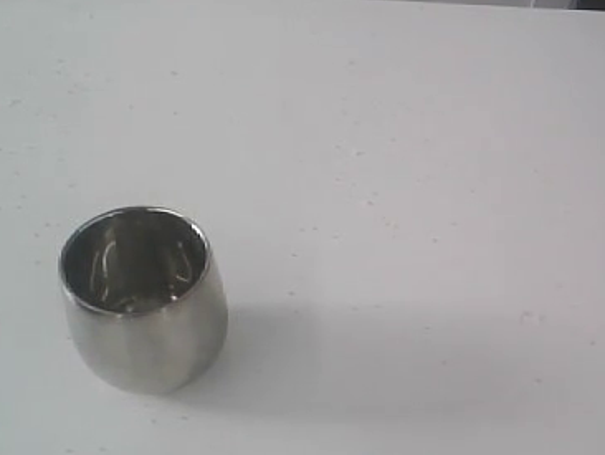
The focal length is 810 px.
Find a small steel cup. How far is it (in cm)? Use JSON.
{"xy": [138, 270], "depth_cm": 41.6}
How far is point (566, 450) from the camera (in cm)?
42.1
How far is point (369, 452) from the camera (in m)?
0.41
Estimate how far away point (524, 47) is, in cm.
63.7
